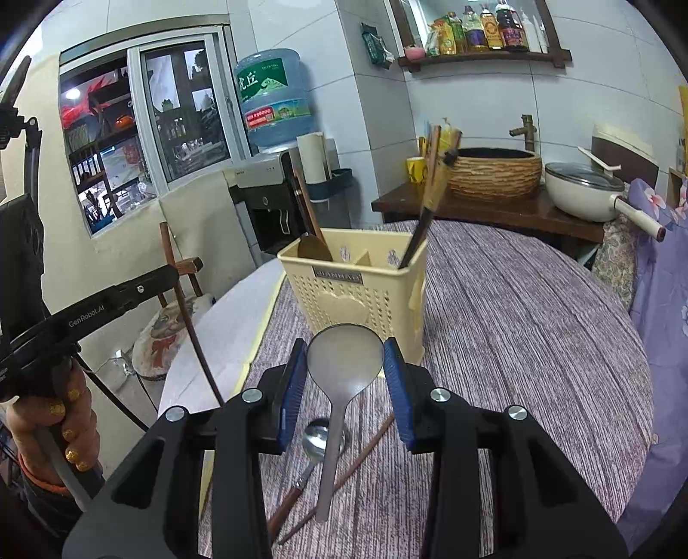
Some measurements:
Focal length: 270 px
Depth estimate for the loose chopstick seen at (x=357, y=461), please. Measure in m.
0.210
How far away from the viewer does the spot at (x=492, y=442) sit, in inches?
2.4
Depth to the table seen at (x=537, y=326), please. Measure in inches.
11.4
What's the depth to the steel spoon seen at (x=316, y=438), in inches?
8.7
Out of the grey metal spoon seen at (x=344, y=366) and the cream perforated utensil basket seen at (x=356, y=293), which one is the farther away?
cream perforated utensil basket
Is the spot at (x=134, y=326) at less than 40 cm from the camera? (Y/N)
N
